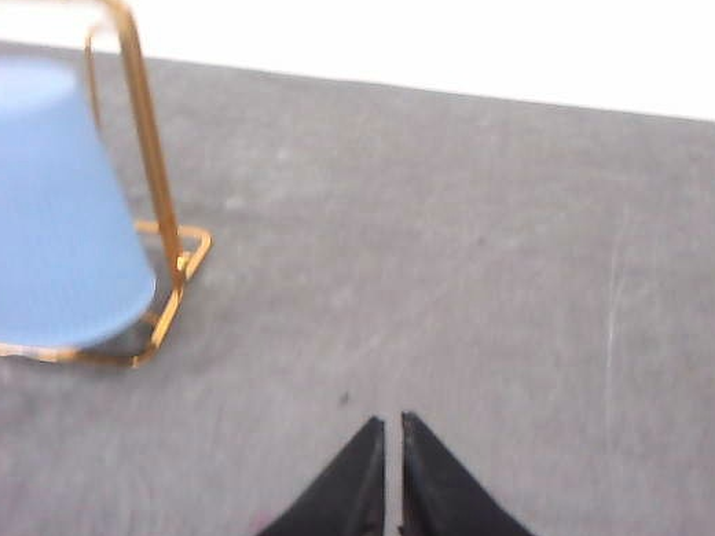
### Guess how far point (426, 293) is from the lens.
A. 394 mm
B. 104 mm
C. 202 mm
A

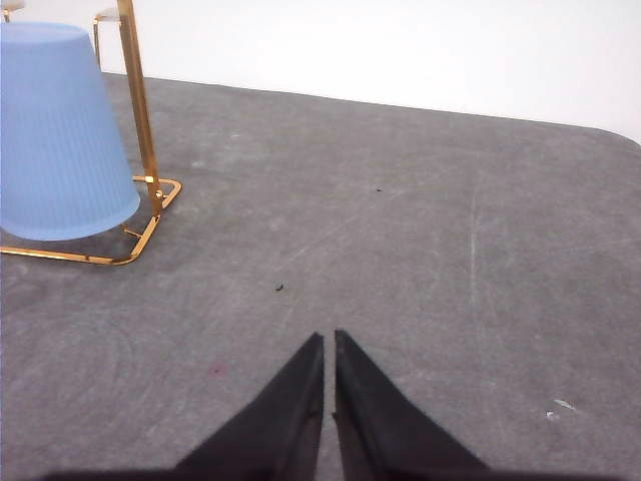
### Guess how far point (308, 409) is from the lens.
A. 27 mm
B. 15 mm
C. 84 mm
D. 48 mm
C

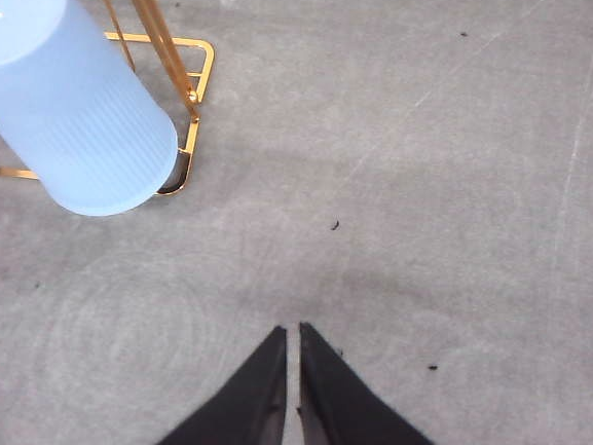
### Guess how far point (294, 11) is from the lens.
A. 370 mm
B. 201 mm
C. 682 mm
A

